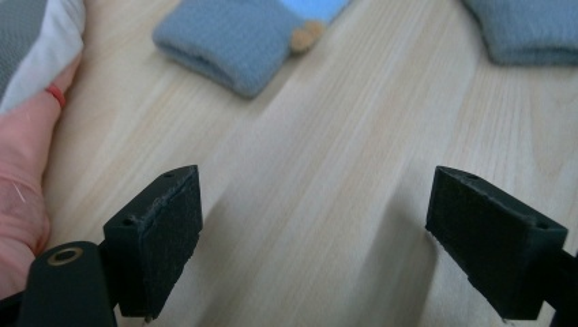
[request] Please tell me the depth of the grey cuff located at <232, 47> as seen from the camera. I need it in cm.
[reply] Approximately 12.1 cm
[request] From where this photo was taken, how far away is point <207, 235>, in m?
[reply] Approximately 0.105 m
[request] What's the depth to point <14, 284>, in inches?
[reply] Approximately 2.8 in
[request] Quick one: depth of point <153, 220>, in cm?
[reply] Approximately 6.4 cm
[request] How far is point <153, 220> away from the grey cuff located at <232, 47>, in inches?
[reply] Approximately 3.3 in
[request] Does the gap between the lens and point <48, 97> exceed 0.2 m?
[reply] Nope
